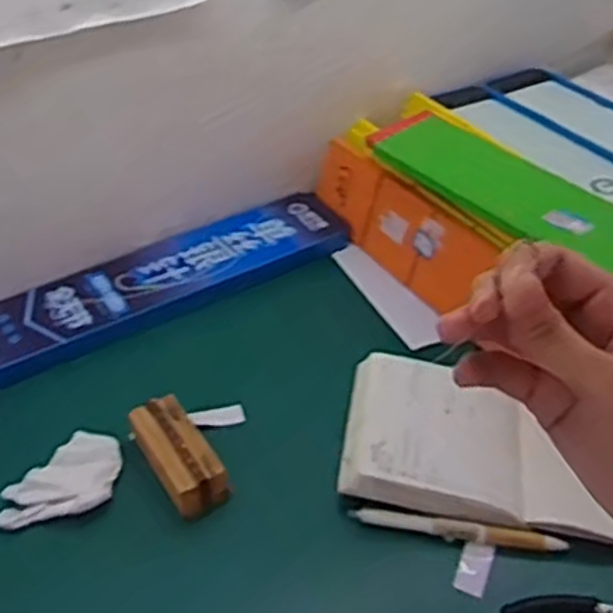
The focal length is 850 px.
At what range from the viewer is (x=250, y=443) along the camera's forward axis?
0.666m

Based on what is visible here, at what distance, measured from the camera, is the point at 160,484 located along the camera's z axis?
63.8 cm

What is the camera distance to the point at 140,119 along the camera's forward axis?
77.1 cm

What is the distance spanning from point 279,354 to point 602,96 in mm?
513

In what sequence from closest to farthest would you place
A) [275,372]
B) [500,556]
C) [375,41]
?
[500,556], [275,372], [375,41]

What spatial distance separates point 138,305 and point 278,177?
21.7cm

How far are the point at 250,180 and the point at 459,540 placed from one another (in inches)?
16.50

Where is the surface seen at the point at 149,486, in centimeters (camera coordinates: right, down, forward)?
(-11.8, 13.3, 63.7)

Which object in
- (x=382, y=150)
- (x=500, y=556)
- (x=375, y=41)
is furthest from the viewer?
(x=375, y=41)

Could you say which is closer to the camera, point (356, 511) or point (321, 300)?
point (356, 511)

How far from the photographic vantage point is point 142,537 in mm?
609

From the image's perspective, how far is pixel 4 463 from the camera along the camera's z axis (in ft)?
2.102

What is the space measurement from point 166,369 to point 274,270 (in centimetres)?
14.9

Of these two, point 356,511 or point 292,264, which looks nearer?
point 356,511

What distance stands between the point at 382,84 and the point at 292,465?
449 millimetres

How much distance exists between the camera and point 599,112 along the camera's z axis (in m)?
0.945

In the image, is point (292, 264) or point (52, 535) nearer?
point (52, 535)

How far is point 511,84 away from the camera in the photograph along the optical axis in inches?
39.43

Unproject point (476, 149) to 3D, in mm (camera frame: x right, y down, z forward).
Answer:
(157, -147, 794)

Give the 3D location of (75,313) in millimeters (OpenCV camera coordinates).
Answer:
(-207, 6, 746)

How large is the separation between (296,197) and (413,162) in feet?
0.547

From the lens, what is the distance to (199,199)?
845 millimetres

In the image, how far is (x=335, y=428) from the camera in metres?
0.663
